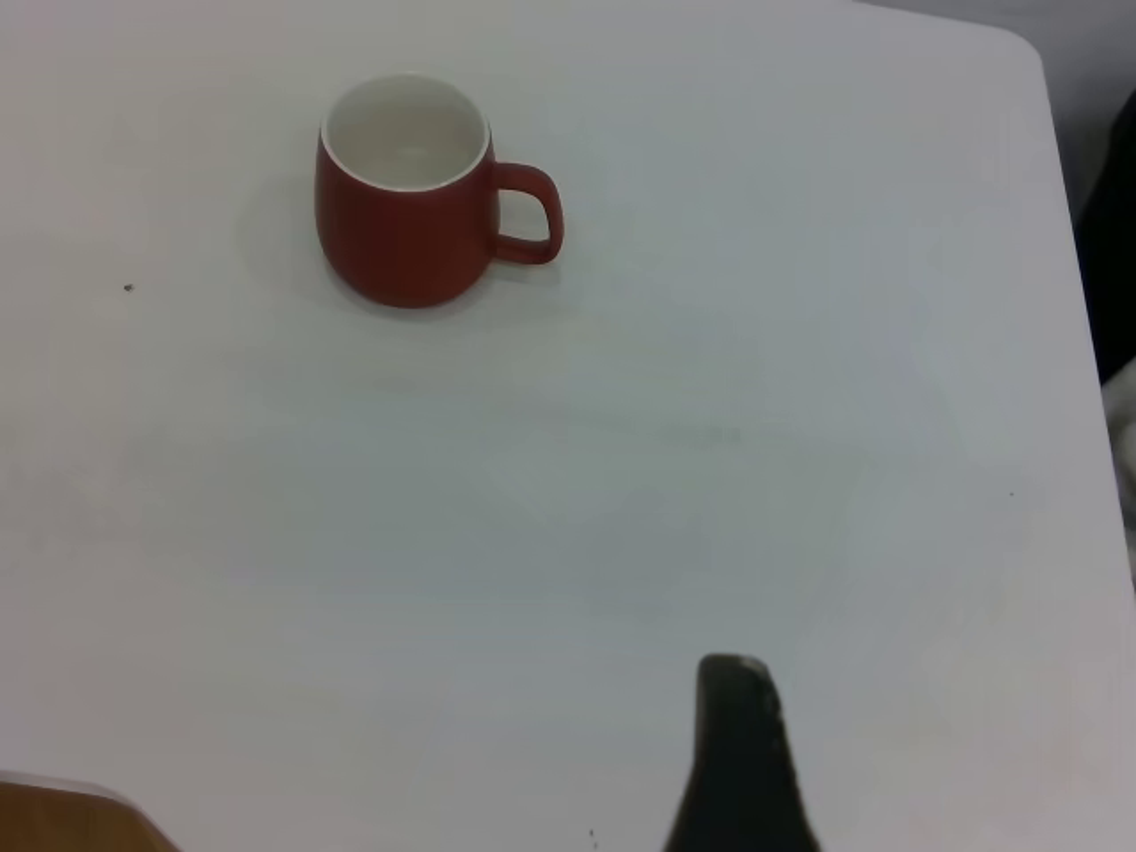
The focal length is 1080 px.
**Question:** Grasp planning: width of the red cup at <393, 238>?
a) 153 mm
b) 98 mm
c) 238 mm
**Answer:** b

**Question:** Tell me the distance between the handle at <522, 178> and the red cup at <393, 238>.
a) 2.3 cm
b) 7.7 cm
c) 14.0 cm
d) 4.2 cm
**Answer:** b

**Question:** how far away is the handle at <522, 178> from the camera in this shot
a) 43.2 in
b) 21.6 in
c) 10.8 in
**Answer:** b

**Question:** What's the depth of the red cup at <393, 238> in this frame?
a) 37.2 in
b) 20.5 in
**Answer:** b

